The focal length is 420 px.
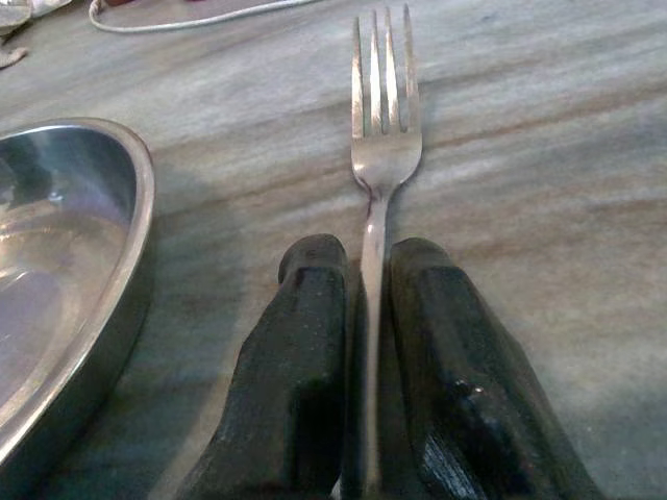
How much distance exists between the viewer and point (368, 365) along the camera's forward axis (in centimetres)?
8.7

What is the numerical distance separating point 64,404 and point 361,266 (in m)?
0.069

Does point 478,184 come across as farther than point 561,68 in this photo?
No

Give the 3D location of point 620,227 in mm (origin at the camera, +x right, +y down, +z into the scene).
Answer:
(63, -4, 93)

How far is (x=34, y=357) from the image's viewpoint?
0.111m

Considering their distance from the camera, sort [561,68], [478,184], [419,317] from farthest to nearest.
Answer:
[561,68] > [478,184] > [419,317]

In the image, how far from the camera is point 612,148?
10.8 cm

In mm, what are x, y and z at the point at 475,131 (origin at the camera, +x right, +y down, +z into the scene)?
(42, -33, 124)

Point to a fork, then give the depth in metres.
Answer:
(383, 135), 0.135 metres

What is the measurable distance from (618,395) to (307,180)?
0.092 metres

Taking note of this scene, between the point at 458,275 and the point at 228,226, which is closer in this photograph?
the point at 458,275

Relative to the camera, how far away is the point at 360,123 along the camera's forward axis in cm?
14.1

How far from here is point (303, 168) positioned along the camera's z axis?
13.4 centimetres

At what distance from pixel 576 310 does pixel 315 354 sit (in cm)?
5.4

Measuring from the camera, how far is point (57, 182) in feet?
0.464

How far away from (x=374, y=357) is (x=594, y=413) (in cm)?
4.0

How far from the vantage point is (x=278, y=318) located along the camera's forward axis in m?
0.074

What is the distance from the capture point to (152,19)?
0.969ft
